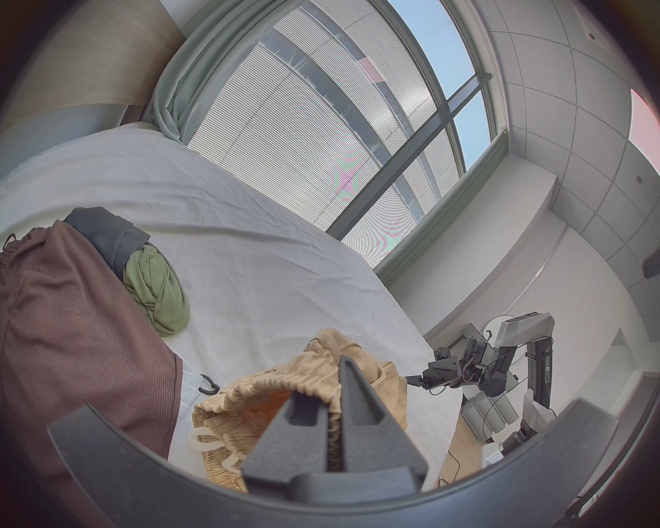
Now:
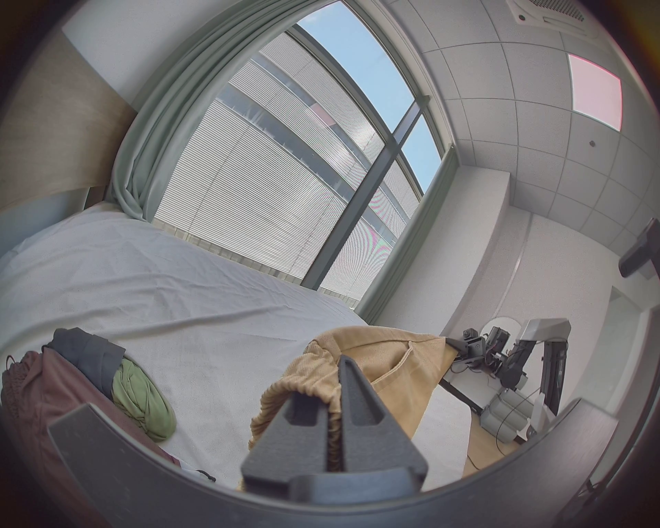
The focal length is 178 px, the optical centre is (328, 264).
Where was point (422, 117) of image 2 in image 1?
[480, 92]
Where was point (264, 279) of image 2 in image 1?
[293, 217]
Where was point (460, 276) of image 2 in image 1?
[483, 263]
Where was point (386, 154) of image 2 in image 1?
[435, 121]
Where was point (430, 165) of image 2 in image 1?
[478, 144]
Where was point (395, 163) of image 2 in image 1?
[443, 132]
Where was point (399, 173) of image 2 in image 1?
[444, 144]
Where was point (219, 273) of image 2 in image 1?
[251, 200]
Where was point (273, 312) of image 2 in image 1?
[299, 245]
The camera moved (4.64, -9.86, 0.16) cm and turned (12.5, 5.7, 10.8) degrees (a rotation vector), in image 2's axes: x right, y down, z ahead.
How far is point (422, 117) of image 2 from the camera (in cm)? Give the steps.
Same point in image 1: (480, 92)
Lens distortion: too large to triangulate
Depth by eye: about 161.0 cm
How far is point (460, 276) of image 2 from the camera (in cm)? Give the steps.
Same point in image 1: (483, 263)
Lens distortion: too large to triangulate
Depth by eye: about 174.1 cm
